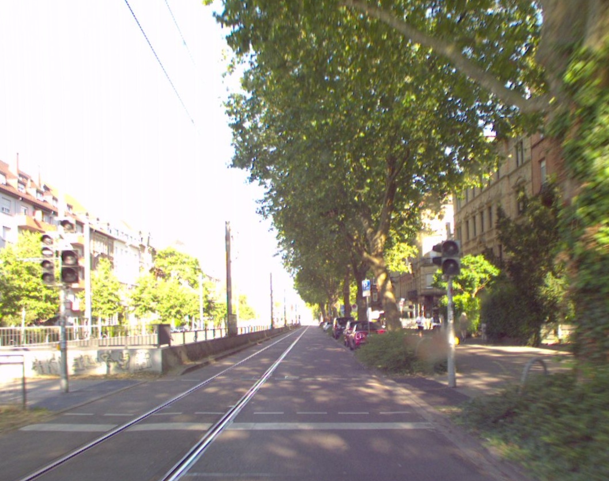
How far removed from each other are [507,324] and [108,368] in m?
18.1

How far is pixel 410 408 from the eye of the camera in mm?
8688

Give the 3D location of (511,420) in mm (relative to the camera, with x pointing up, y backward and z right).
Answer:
(-1987, -6057, 2301)

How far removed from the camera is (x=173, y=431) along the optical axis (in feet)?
22.2

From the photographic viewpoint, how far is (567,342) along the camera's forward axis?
6.74 metres

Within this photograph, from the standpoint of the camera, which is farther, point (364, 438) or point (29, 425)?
point (29, 425)

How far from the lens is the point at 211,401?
947 cm

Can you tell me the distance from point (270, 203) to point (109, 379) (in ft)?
82.4

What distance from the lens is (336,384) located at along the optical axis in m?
12.4

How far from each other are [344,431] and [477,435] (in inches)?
62.4

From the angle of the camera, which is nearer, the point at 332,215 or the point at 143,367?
the point at 143,367

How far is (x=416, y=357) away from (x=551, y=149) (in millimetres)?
9086

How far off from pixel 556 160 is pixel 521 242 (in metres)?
16.7

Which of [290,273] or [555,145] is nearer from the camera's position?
[555,145]

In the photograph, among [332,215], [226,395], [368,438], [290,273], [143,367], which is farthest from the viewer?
[290,273]

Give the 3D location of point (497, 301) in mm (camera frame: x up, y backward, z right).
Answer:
(-2924, -26448, 9145)

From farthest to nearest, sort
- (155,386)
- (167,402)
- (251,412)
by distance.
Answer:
(155,386)
(167,402)
(251,412)

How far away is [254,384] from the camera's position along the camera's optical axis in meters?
12.4

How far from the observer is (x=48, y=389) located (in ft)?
37.2

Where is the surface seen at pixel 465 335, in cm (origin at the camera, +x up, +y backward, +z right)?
(-517, -3025, 879)

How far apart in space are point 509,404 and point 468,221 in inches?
1951

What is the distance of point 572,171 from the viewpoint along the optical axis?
6734 mm

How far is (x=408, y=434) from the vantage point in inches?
257
